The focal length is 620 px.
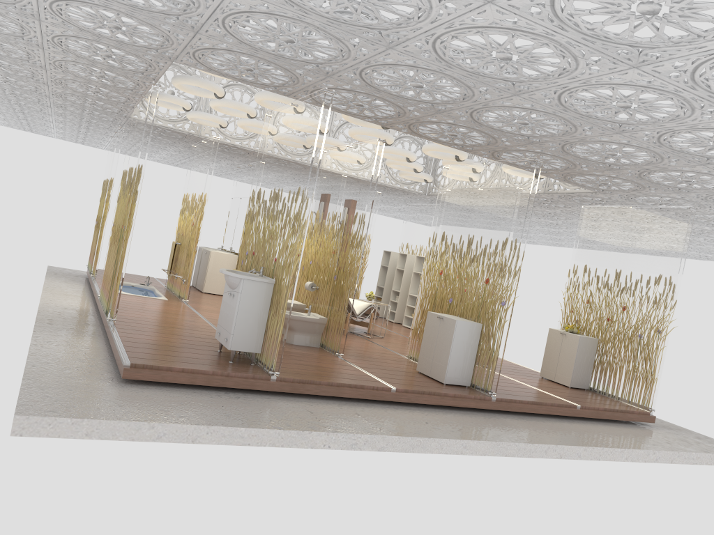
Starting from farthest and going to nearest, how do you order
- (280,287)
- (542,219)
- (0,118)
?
1. (0,118)
2. (542,219)
3. (280,287)

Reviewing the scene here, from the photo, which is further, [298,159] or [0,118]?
[0,118]

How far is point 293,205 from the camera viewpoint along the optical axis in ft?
18.7

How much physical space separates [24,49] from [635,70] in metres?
6.46

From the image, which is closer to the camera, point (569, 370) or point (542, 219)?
point (569, 370)

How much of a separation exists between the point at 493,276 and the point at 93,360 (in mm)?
4168

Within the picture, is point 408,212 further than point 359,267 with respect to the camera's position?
Yes

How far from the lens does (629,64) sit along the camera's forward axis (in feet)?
13.5

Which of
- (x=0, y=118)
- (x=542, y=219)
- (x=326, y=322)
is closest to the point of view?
(x=326, y=322)

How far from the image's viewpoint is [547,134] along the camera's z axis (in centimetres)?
631

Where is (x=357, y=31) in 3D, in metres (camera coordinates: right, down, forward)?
(0.00, -1.71, 4.48)

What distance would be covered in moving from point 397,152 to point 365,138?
0.78 m

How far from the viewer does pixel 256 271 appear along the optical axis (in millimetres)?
6012

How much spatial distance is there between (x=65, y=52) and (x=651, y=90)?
6002 mm

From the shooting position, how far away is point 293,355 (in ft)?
22.2

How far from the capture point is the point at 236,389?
5481 millimetres

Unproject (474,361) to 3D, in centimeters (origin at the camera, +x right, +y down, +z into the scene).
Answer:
(131, 106, 691)

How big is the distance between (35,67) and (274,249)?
455 centimetres

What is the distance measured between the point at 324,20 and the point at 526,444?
397 cm

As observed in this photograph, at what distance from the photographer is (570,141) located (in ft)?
20.9

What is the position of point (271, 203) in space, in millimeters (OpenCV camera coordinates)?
(-869, -649, 6290)

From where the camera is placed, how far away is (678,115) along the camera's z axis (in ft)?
16.3

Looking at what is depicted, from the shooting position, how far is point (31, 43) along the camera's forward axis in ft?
22.1
